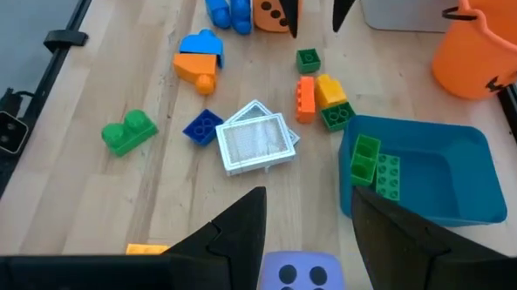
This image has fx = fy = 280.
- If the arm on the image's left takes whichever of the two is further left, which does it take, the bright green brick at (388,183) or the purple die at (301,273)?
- The purple die.
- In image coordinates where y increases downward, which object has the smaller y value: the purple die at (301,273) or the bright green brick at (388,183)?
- The bright green brick.
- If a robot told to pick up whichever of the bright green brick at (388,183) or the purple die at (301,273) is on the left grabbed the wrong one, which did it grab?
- The bright green brick.
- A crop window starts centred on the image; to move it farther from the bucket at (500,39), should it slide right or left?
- Left.
